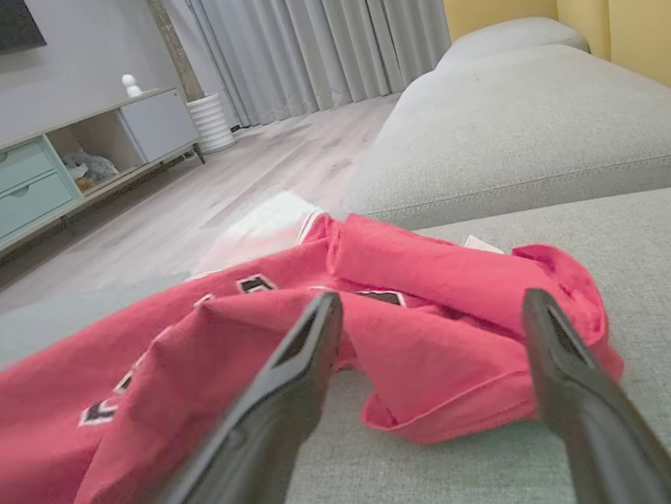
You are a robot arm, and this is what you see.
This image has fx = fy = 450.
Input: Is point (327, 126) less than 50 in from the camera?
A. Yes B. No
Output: B
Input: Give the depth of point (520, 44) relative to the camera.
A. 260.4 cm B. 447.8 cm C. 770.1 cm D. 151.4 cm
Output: D
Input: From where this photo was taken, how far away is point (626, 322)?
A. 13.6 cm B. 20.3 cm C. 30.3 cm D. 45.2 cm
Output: B
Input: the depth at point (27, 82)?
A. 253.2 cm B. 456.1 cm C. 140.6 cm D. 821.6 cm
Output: A
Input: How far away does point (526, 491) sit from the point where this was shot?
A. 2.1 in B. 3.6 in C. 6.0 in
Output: C
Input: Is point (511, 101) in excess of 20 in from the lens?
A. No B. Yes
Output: B
